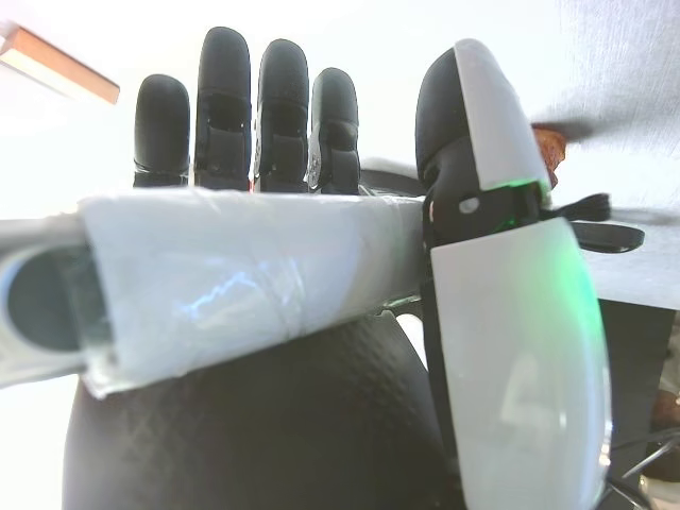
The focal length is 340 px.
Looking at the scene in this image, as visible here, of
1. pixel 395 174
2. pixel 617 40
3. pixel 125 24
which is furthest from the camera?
pixel 395 174

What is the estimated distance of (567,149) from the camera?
18.6 centimetres

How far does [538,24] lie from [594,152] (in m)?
0.098

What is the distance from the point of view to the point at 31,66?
196 mm

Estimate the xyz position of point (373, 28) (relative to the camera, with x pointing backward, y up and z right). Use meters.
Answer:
(-0.137, 0.103, 0.013)

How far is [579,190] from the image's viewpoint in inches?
8.97

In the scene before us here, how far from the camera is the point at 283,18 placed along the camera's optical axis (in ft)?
0.468

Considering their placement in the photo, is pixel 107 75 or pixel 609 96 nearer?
pixel 609 96

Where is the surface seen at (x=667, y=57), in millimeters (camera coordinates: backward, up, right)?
(-114, 79, 119)

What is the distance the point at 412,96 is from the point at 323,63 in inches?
1.92

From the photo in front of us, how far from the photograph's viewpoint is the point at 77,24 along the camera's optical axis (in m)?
0.172

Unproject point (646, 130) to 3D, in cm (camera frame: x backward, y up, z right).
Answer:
(-15.4, 6.9, 14.7)

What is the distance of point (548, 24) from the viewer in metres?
0.116

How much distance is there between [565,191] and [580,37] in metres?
0.140

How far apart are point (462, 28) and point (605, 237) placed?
0.199 metres

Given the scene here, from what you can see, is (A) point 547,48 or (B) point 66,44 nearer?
(A) point 547,48

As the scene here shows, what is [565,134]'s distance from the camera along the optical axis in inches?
6.85

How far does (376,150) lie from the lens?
239 millimetres

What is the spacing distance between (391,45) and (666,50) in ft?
0.336

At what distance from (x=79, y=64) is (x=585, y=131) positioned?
30.4 cm

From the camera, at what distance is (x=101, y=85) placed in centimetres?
21.8

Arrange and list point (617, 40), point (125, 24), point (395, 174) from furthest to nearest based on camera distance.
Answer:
point (395, 174)
point (125, 24)
point (617, 40)

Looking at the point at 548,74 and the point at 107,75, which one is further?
the point at 107,75
